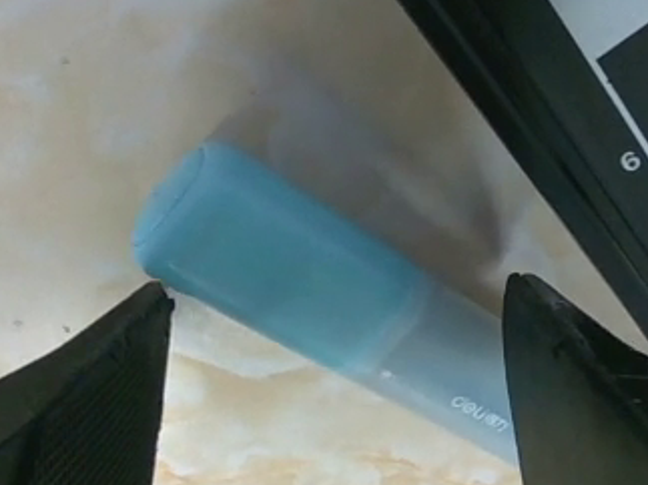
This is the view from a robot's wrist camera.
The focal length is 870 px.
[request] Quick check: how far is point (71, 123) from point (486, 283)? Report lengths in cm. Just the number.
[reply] 8
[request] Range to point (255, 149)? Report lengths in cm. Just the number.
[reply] 14
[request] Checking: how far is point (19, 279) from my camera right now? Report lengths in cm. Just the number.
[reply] 15
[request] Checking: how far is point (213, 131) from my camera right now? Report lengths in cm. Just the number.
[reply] 14
